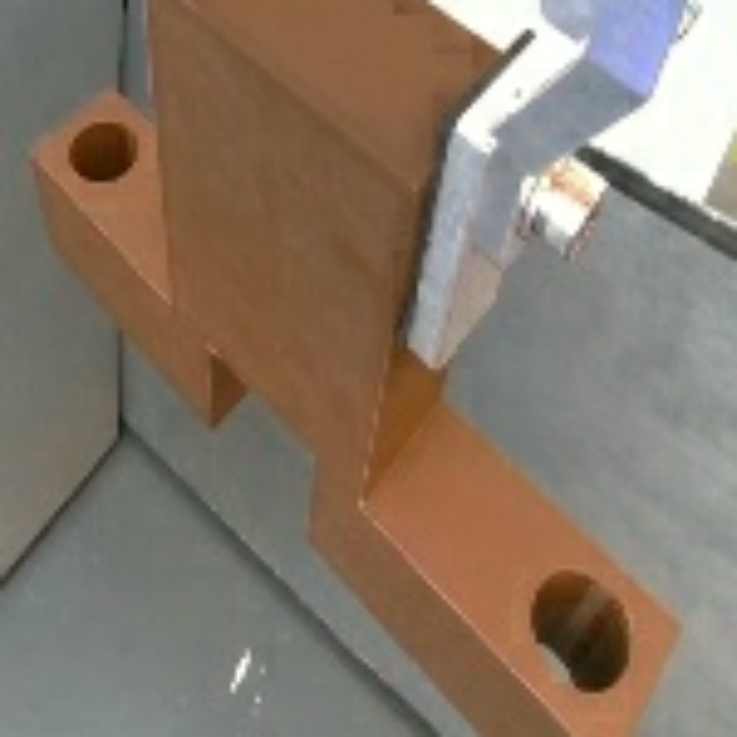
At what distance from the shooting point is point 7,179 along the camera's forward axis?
373 millimetres

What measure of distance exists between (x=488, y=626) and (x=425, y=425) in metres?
0.039

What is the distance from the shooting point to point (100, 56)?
40.8 centimetres

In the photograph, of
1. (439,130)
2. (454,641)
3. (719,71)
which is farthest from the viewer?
(719,71)

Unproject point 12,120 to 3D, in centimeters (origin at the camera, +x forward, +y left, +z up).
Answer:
(37.4, 18.4, 9.6)

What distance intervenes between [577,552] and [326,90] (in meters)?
0.100

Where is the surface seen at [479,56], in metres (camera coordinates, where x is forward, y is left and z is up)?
(0.136, -0.019, 0.041)

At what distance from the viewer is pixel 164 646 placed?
14.72 inches

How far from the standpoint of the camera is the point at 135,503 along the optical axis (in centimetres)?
40.8

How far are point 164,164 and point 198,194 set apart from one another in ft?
0.036

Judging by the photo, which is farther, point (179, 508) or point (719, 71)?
point (179, 508)

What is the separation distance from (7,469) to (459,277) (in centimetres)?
31.9

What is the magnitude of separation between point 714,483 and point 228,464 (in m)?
0.222

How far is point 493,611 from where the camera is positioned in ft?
0.557

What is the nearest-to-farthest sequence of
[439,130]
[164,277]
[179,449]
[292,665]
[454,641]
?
1. [439,130]
2. [454,641]
3. [164,277]
4. [292,665]
5. [179,449]

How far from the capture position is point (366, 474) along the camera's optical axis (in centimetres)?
16.8

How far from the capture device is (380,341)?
5.62 inches

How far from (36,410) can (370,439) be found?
0.284m

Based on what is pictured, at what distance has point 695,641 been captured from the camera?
1.080ft

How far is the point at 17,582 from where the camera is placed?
0.379 meters

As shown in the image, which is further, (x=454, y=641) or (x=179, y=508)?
(x=179, y=508)

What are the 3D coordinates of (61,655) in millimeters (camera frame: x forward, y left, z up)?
(365, 151, -107)
